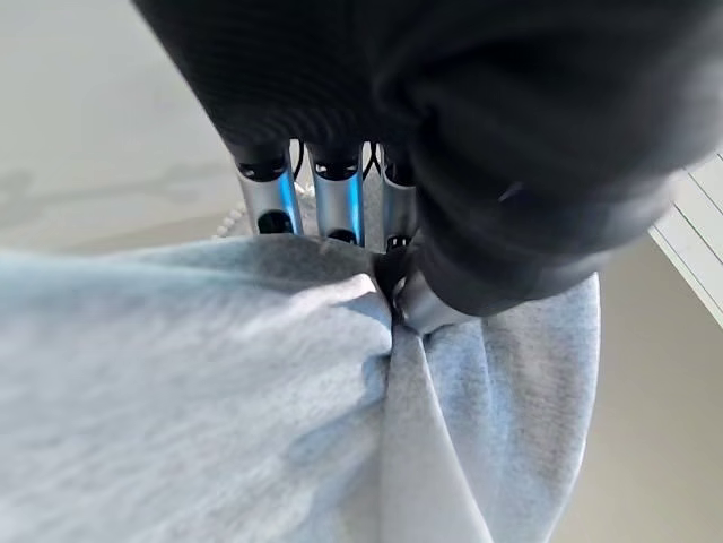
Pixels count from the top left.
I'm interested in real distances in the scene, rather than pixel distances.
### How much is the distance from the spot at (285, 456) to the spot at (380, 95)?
10.4 cm.

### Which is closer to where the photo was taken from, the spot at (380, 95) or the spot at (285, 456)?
The spot at (380, 95).

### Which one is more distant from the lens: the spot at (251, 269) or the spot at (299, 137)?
The spot at (251, 269).

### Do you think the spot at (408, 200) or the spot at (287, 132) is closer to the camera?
The spot at (287, 132).

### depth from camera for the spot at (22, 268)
8.3 cm.

